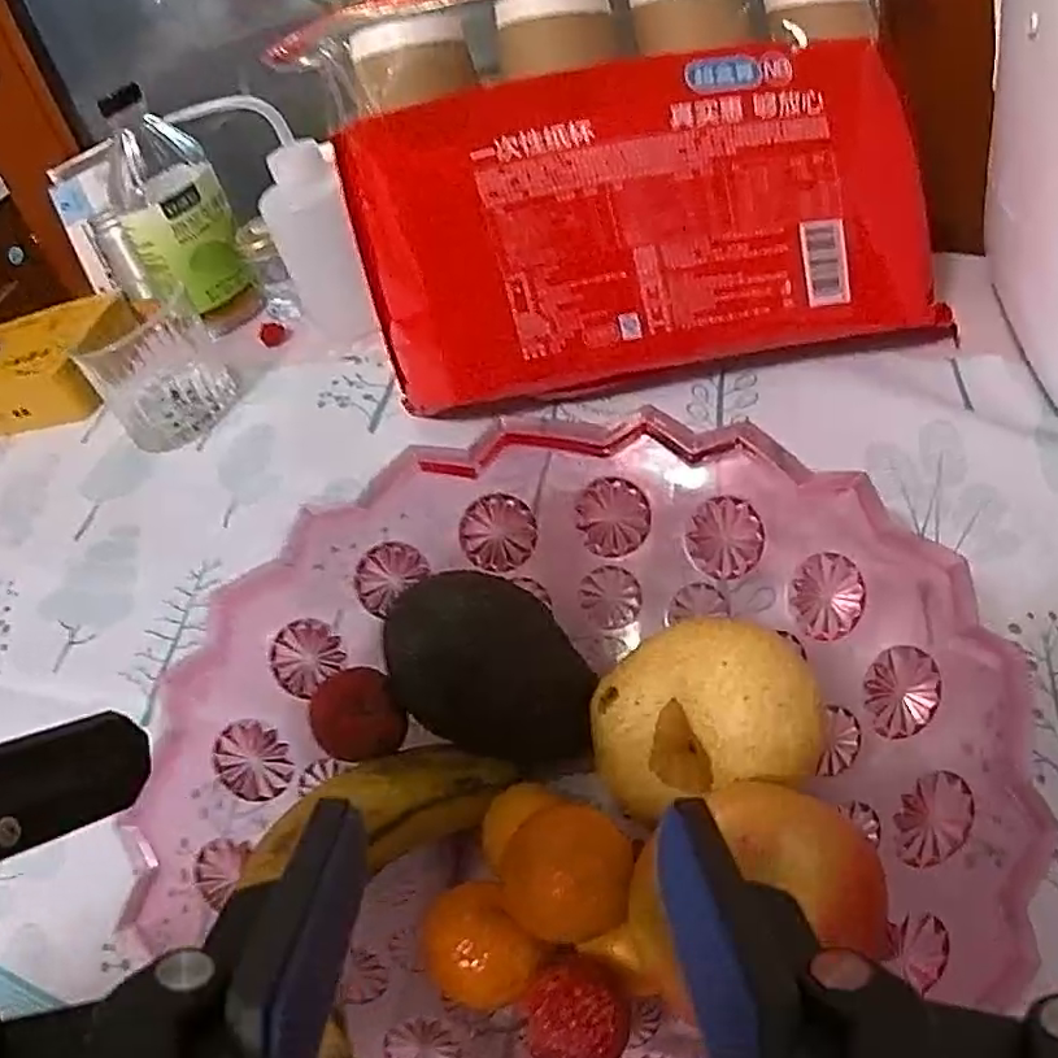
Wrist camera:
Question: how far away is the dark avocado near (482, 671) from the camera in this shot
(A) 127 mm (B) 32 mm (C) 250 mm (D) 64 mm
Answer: C

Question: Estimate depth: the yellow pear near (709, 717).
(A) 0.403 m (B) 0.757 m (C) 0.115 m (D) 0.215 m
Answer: D

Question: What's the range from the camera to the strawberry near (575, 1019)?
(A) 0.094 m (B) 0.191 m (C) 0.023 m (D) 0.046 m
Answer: B

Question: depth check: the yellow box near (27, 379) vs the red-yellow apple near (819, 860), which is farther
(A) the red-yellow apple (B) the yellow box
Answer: B

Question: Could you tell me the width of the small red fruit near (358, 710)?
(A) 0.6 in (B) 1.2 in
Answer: B

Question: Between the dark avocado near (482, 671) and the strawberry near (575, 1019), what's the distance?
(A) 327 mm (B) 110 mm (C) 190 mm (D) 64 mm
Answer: B

